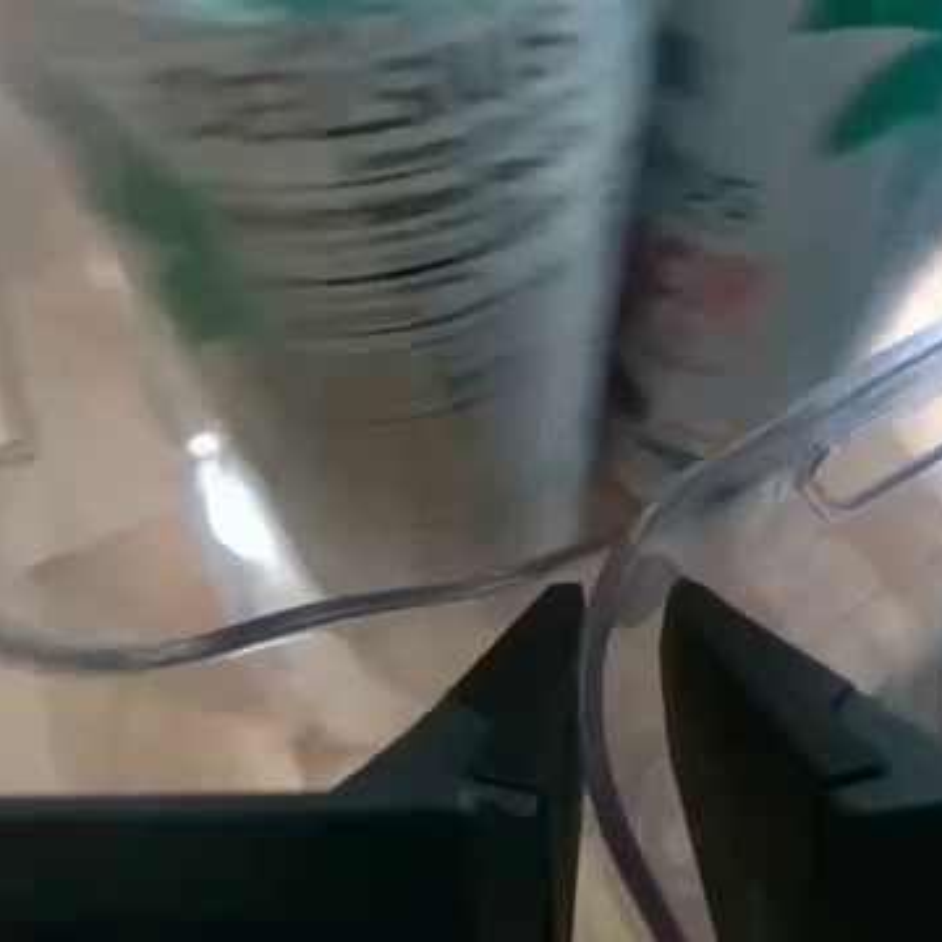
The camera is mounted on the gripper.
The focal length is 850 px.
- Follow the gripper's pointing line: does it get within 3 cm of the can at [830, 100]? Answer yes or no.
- no
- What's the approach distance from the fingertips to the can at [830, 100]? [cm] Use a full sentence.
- To be level with the can at [830, 100], the gripper must still advance 1.5 cm.
